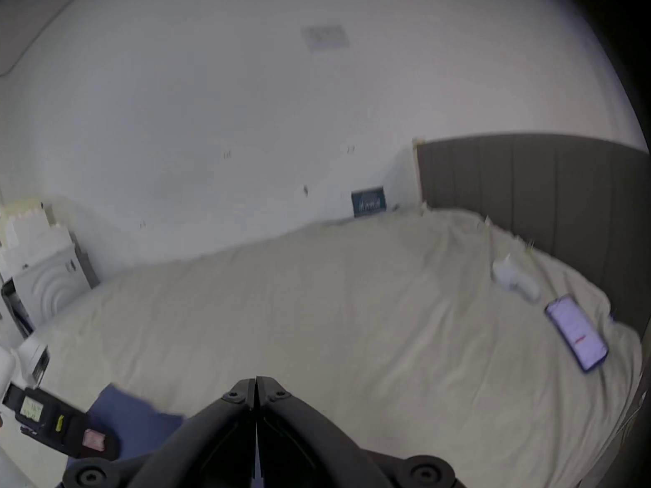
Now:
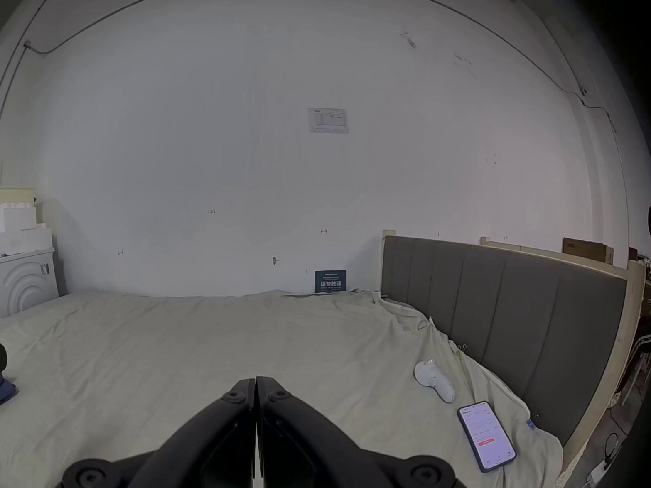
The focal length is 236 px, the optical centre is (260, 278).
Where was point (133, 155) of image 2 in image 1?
[129, 126]
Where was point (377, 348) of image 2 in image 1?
[445, 254]
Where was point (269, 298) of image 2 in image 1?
[310, 230]
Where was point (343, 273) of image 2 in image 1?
[380, 190]
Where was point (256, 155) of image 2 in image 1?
[259, 88]
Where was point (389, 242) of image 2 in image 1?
[422, 151]
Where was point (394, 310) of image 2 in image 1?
[446, 217]
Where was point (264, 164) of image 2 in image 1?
[270, 95]
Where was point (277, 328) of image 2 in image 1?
[330, 254]
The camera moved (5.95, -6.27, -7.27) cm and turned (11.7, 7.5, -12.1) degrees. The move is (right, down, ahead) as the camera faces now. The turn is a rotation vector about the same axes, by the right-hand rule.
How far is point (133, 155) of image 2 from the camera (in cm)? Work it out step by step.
Match in image 1: (129, 126)
Lens distortion: too large to triangulate
Depth by eye ≈ 121.8 cm
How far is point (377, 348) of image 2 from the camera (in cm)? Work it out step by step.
Match in image 1: (445, 254)
Lens distortion: too large to triangulate
Depth by eye ≈ 58.5 cm
